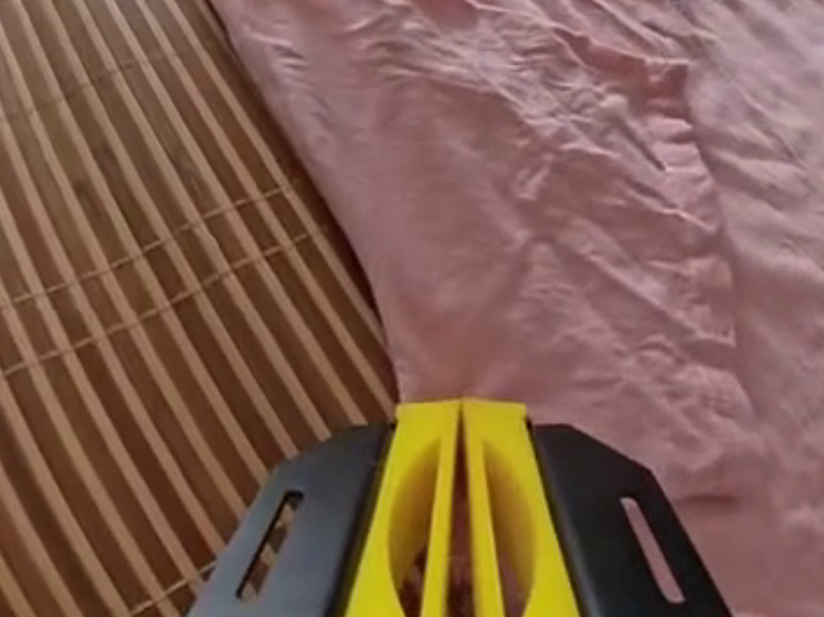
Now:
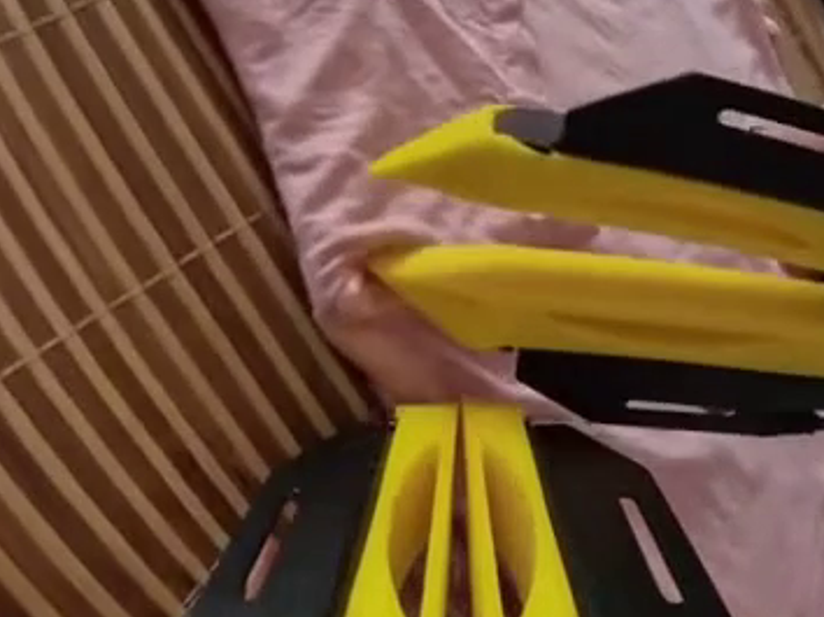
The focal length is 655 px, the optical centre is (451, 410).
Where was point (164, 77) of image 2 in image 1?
[289, 341]
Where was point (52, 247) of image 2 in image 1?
[186, 506]
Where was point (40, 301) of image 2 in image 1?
[174, 551]
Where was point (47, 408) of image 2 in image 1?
out of view
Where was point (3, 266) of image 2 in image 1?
[144, 522]
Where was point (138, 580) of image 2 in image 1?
out of view
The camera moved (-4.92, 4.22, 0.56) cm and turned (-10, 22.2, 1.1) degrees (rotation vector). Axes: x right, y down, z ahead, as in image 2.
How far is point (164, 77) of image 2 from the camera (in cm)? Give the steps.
In image 1: (289, 341)
Lens distortion: too large to triangulate
Estimated depth ≈ 17.3 cm
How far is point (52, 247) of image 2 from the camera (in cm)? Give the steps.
In image 1: (186, 506)
Lens distortion: too large to triangulate
Estimated depth ≈ 14.5 cm
